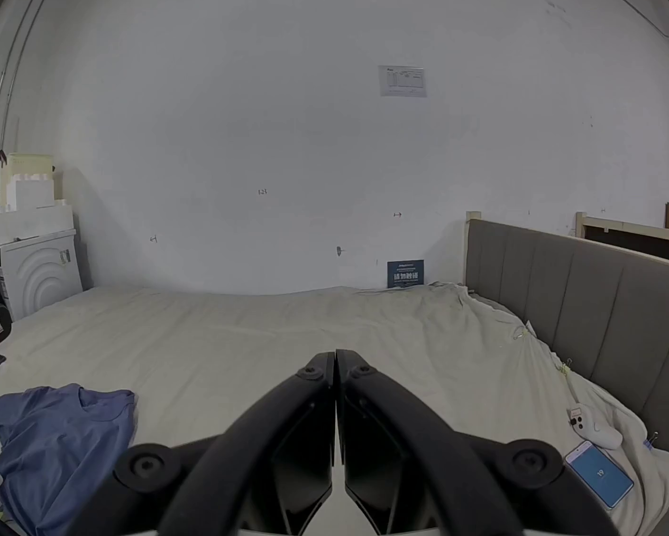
Operator: Locate a wall and estimate the distance from the camera (metres).
Robot: <197, 156>, 1.124 m
Operator: Does the point at <137, 170> sit beyond the 2.5 m mark from the camera? Yes or no?
Robot: no
